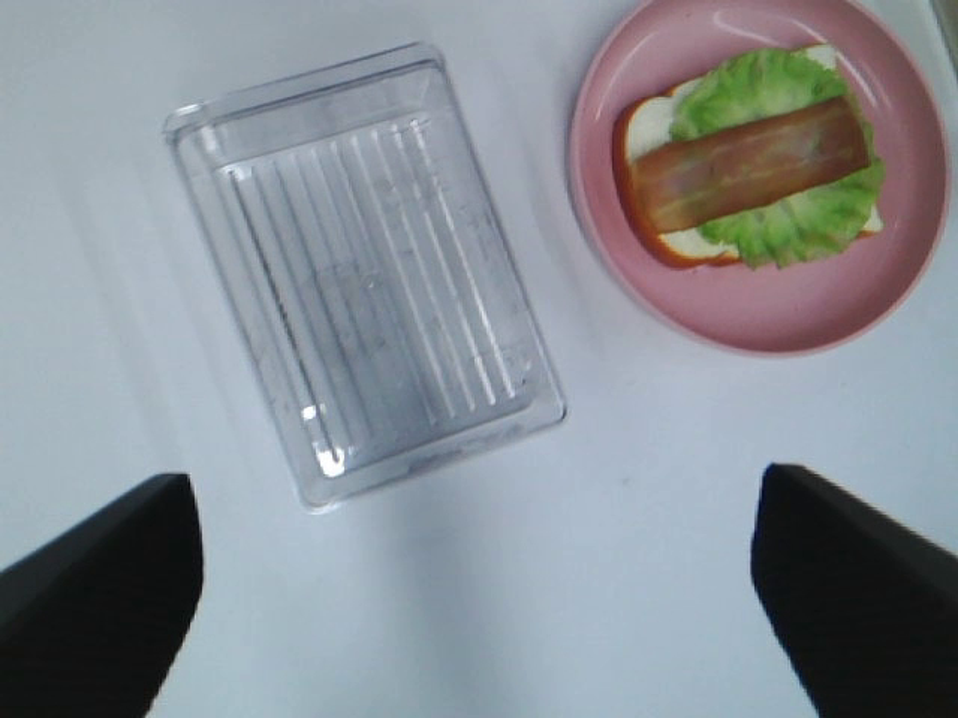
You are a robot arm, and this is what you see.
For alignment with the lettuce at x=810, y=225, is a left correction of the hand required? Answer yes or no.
No
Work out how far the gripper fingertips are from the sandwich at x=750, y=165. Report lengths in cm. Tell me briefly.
Roughly 32.4 cm.
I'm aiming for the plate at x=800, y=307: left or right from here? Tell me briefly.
Going by the photo, right.
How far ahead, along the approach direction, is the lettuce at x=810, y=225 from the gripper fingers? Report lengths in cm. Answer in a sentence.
That'd be 28.4 cm.
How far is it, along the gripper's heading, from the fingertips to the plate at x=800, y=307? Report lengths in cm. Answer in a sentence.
It's 28.3 cm.
